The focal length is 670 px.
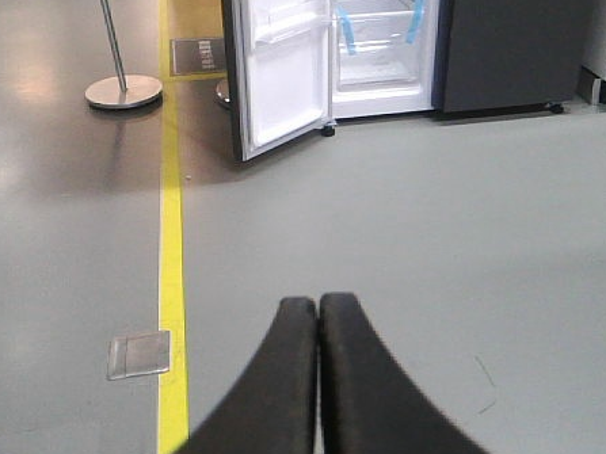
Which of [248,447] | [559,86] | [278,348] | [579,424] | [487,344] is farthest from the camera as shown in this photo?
[559,86]

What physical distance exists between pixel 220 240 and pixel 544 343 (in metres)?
0.78

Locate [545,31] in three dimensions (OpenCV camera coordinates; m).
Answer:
(0.763, -0.613, 2.059)

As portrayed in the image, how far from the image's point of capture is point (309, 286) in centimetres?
151.9

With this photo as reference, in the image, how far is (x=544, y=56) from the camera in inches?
83.03

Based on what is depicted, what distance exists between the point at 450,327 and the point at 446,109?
975 mm

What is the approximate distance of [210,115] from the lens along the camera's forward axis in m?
2.28

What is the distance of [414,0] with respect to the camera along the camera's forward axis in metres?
2.15

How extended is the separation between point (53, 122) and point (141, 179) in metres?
0.56

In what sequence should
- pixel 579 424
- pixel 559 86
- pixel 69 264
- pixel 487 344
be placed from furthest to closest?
pixel 559 86, pixel 69 264, pixel 487 344, pixel 579 424

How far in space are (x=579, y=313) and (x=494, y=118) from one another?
94.7 cm

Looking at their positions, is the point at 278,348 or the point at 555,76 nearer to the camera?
the point at 278,348

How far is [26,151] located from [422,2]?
4.369 ft

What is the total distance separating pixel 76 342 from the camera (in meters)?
1.40

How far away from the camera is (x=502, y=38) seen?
6.716 ft

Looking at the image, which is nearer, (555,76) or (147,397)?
(147,397)

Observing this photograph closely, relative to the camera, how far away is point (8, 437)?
121.8cm

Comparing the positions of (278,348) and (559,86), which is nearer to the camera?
(278,348)

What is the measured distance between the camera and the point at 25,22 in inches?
127.33

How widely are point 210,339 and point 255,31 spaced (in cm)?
80.7

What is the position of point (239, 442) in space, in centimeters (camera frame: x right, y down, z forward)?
(-0.7, 2.3, 7.5)

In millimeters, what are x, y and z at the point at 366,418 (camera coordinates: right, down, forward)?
(7, 22, 79)

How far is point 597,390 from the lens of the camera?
126.1 centimetres
